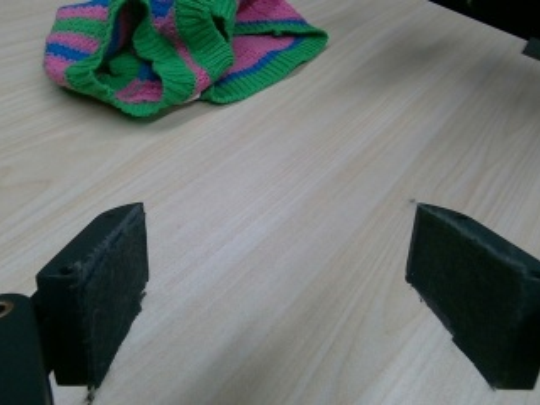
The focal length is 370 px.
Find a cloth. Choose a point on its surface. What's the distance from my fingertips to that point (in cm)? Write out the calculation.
Where the fingertips would meet: pixel (277, 227), depth ≈ 11.4 cm
Cloth: pixel (176, 46), depth ≈ 23.6 cm
Ahead = object depth − fingertip depth = 23.6 − 11.4 = 12.2 cm
Right of the fingertips ≈ -5.5 cm
Down from the fingertips ≈ -10.9 cm
Straight-line distance = √(ahead² + right² + down²) = √(12.2² + (-5.5)² + (-10.9)²) = 17.3 cm
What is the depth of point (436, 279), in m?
0.089
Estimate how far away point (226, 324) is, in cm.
15.2
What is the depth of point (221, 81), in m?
0.255
